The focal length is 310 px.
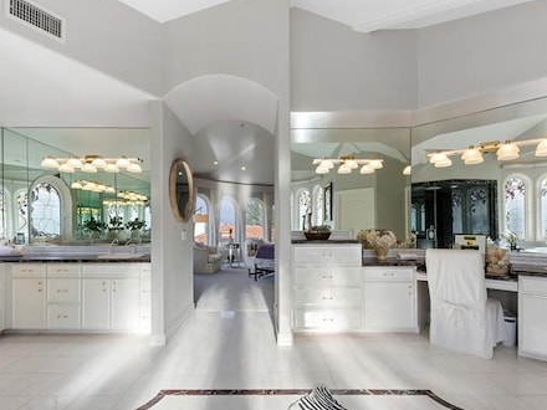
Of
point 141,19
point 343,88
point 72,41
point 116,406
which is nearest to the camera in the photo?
point 116,406

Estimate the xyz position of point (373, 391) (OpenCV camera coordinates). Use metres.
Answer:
(0.78, 1.46, 2.32)

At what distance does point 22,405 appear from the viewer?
2.11m

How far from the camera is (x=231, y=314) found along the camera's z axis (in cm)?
437

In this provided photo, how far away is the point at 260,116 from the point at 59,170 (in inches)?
116

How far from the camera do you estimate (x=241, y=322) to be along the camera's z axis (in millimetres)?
4028

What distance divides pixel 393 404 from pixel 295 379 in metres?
0.77

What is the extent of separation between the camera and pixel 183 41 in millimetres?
3439

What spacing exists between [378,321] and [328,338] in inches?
25.2

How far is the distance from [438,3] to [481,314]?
325 centimetres

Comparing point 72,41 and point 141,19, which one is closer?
point 72,41

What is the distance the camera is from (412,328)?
11.8 ft

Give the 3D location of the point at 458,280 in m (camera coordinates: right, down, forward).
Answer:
(1.88, 0.78, 3.14)

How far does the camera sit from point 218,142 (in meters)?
6.76

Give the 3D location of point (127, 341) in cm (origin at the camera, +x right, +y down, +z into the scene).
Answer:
(-166, 156, 337)

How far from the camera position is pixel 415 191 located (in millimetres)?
4280

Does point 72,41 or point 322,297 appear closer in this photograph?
point 72,41

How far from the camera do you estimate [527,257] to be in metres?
3.64

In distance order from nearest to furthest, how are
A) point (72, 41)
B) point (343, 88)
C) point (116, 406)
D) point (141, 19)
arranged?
point (116, 406) < point (72, 41) < point (141, 19) < point (343, 88)

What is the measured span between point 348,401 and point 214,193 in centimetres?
917

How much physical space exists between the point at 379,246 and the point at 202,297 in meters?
3.31

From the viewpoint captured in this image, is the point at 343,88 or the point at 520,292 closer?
the point at 520,292

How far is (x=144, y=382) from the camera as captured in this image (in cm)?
244
